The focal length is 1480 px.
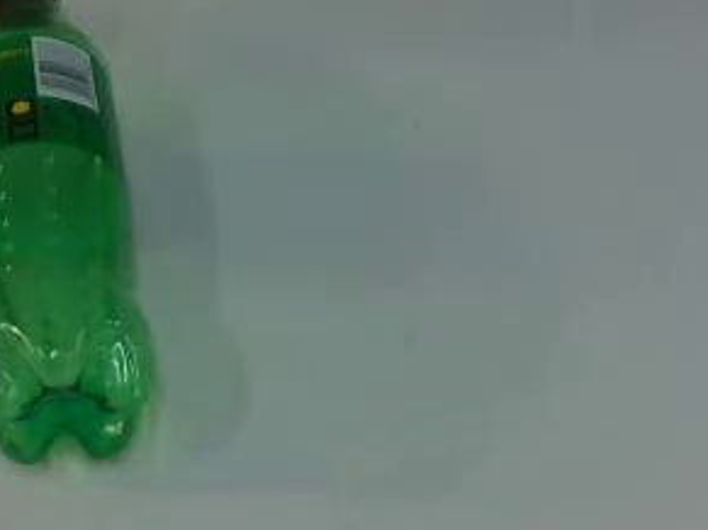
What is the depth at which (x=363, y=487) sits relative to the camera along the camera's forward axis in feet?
1.542

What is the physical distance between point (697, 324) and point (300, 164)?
0.160m

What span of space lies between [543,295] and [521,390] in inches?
1.76

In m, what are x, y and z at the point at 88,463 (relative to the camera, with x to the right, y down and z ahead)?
(-0.086, 0.064, 0.474)

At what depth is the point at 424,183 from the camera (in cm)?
57.0

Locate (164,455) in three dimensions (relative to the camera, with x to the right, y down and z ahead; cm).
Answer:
(-6.2, 6.2, 47.7)

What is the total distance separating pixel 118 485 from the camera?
0.468 m

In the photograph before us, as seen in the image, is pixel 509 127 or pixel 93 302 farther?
pixel 509 127

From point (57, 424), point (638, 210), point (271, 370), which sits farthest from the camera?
point (638, 210)

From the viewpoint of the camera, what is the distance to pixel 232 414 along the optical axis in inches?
19.27

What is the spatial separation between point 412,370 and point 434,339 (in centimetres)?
1.6

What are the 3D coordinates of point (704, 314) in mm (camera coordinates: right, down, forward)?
(121, 18, 526)

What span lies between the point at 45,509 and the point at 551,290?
19.5cm

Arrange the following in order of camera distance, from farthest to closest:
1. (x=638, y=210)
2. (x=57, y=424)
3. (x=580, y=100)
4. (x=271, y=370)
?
(x=580, y=100), (x=638, y=210), (x=271, y=370), (x=57, y=424)

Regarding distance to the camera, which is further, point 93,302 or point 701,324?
point 701,324

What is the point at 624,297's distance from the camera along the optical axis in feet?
1.741

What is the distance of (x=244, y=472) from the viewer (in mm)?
472

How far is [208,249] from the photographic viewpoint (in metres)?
0.543

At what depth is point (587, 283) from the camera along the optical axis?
21.06 inches

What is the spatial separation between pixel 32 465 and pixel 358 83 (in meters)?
0.222

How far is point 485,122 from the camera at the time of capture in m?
0.595

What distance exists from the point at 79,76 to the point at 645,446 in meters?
0.233

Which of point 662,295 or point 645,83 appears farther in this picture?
point 645,83
